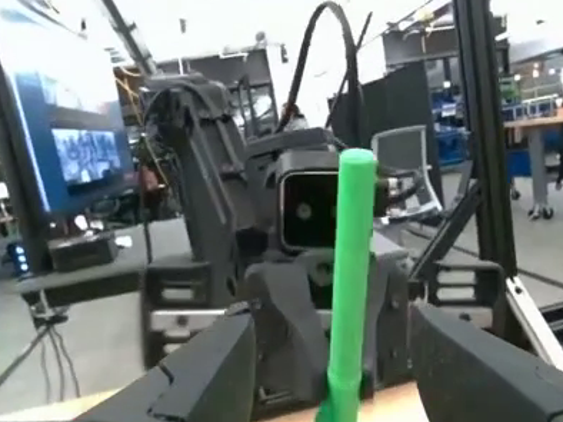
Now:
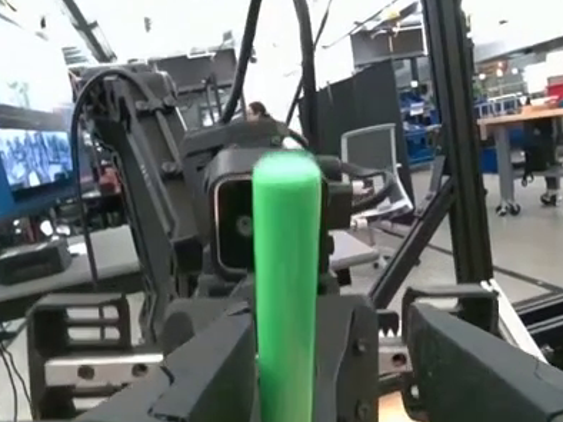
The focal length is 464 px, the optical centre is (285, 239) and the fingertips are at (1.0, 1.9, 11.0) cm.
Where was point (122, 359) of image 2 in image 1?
[207, 311]
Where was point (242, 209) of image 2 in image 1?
[301, 198]
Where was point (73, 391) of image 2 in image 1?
[166, 337]
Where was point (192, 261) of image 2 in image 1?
[249, 248]
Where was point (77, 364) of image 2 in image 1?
[176, 313]
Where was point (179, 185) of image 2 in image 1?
[237, 183]
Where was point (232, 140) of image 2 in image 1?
[287, 146]
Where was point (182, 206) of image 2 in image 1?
[239, 201]
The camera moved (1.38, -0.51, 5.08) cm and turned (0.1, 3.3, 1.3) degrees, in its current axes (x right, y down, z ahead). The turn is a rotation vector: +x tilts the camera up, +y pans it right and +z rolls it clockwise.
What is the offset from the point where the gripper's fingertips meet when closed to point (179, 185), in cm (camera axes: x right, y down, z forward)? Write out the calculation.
Same point in image 1: (237, 183)
Lens distortion: small
Without the rotation = (237, 183) rotated by (-0.1, -3.3, -1.3) degrees = (209, 185)
Disparity in x = 209 - 179 = 30 px
Pixels from centre = 209 - 285 = -76 px
Depth = (focal length × move right - pixels from centre × move ahead) / disparity = (464 × 1.38 - (-76) × 5.08) / 30 = (640.32 - (-386.08)) / 30 = 1026.4 / 30 = 34.2 cm
Right of the camera = (x - centre x) × depth / focal length = (179 - 285) × 34.2 / 464 = -7.8 cm
Down from the camera = (y - centre y) × depth / focal length = (185 - 239) × 34.2 / 464 = -4.0 cm
Offset = (right, down, depth) - fingertips = (-7.8, -4.0, 34.2) - (1.0, 1.9, 11.0) = (-8.8, -5.9, 23.2) cm
Between the fingers? no
